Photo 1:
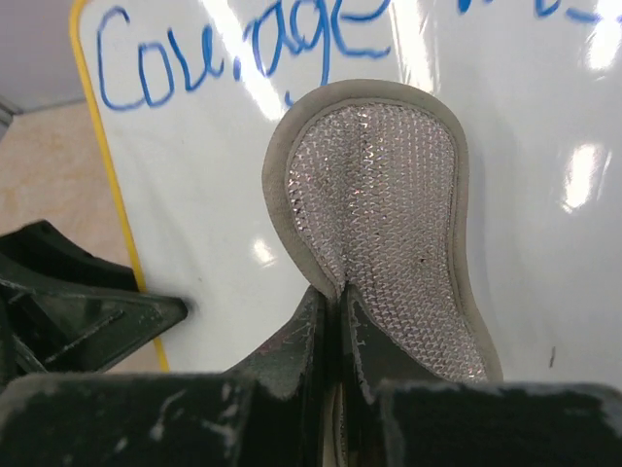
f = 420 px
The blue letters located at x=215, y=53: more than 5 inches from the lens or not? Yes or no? Yes
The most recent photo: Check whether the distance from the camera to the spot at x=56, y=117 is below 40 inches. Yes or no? Yes
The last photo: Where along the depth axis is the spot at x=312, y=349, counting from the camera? 4 inches
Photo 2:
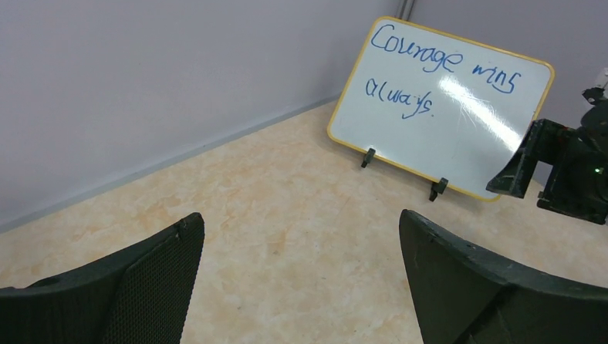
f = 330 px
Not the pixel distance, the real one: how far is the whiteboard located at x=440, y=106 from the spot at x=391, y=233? 10 inches
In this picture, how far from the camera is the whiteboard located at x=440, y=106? 25 inches
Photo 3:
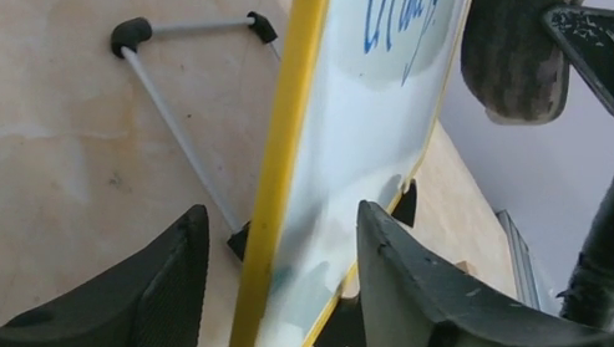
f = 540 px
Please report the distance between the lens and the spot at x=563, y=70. 13 inches
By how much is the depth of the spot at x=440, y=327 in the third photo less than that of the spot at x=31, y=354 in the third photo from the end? 7 inches
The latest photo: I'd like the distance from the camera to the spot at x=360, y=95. 6 inches
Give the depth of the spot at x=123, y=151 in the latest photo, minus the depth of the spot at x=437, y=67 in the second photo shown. -18 inches
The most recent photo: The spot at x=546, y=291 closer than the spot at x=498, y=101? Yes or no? No
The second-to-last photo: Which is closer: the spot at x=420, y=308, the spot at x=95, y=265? The spot at x=95, y=265
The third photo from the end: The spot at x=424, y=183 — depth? 5 inches
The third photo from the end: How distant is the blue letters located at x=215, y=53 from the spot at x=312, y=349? 7 inches
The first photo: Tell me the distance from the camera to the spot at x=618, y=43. 6 inches
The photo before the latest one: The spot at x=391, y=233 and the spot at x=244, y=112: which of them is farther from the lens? The spot at x=244, y=112
